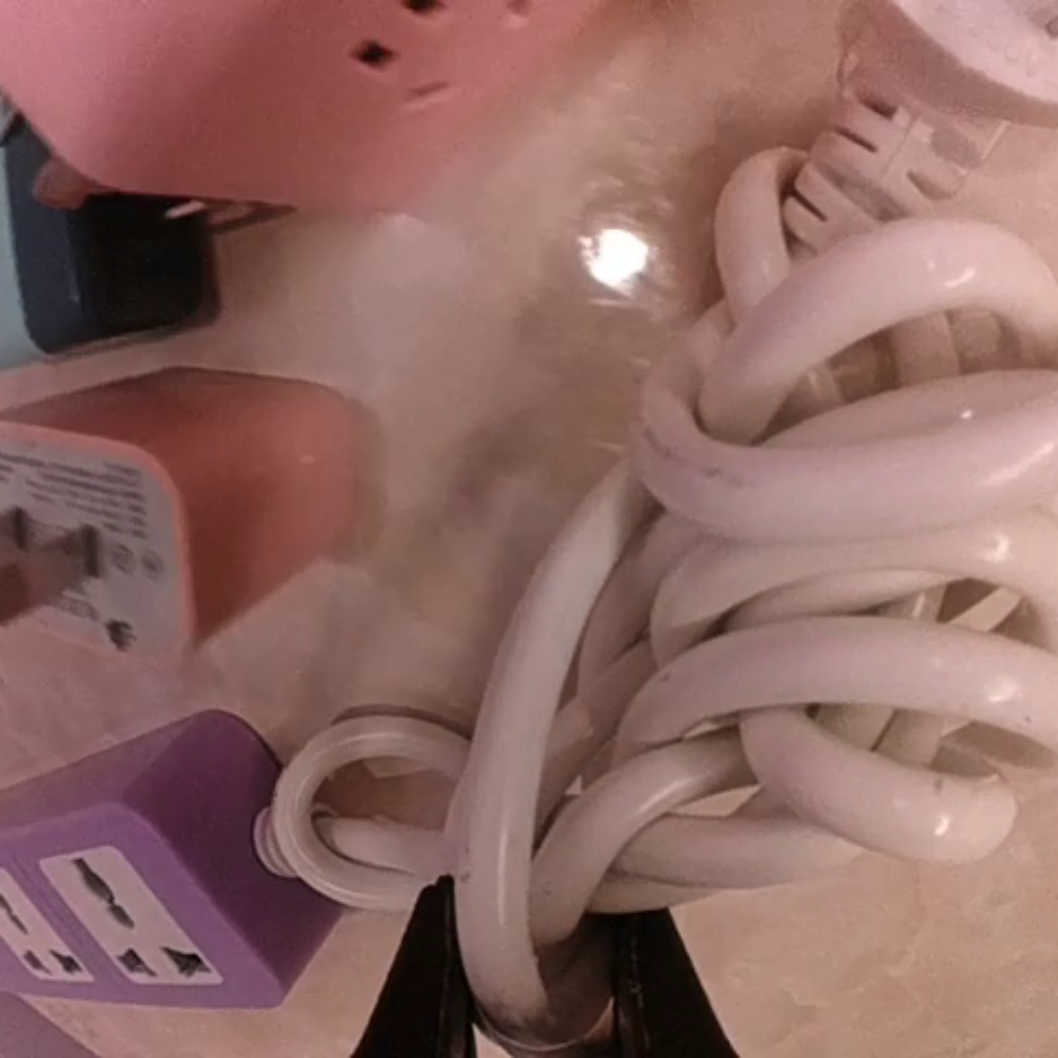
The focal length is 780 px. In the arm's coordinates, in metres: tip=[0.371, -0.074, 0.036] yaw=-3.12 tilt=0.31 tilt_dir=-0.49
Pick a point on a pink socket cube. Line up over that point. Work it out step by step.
Pink socket cube: pixel (239, 67)
Where the gripper would land: (584, 787)
Offset right in the picture ≈ -0.014 m
Offset up in the picture ≈ 0.095 m
Picture right, in the arm's axes = (cos(yaw), sin(yaw)) = (cos(-3.12), sin(-3.12)) = (-1.000, -0.022)
Picture up, in the arm's axes = (-sin(yaw), cos(yaw)) = (0.022, -1.000)
Move = offset right · picture right + offset up · picture up = -0.014 · (-1.000, -0.022) + 0.095 · (0.022, -1.000) = (0.016, -0.095) m
Goal = tip + move = (0.371, -0.074) + (0.016, -0.095) = (0.387, -0.169) m
Length of the move = √(0.016² + (-0.095)²) = 0.096 m
Lined up to begin with (within 0.02 m)? 0.096 ≥ 0.02, so no
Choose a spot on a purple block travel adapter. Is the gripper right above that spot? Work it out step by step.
Purple block travel adapter: pixel (95, 882)
Where the gripper would land: (584, 787)
Offset right in the picture ≈ -0.084 m
Offset up in the picture ≈ -0.019 m
Picture right, in the arm's axes = (cos(yaw), sin(yaw)) = (cos(-3.12), sin(-3.12)) = (-1.000, -0.022)
Picture up, in the arm's axes = (-sin(yaw), cos(yaw)) = (0.022, -1.000)
Move = offset right · picture right + offset up · picture up = -0.084 · (-1.000, -0.022) + (-0.019) · (0.022, -1.000) = (0.084, 0.021) m
Goal = tip + move = (0.371, -0.074) + (0.084, 0.021) = (0.455, -0.053) m
Length of the move = √(0.084² + 0.021²) = 0.087 m
Lined up (within 0.02 m)? 0.087 ≥ 0.02, so no
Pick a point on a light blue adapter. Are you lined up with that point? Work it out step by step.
Light blue adapter: pixel (29, 254)
Where the gripper would land: (584, 787)
Offset right in the picture ≈ -0.068 m
Offset up in the picture ≈ 0.088 m
Picture right, in the arm's axes = (cos(yaw), sin(yaw)) = (cos(-3.12), sin(-3.12)) = (-1.000, -0.022)
Picture up, in the arm's axes = (-sin(yaw), cos(yaw)) = (0.022, -1.000)
Move = offset right · picture right + offset up · picture up = -0.068 · (-1.000, -0.022) + 0.088 · (0.022, -1.000) = (0.070, -0.087) m
Goal = tip + move = (0.371, -0.074) + (0.070, -0.087) = (0.441, -0.161) m
Length of the move = √(0.070² + (-0.087)²) = 0.112 m
Lined up (within 0.02 m)? 0.112 ≥ 0.02, so no
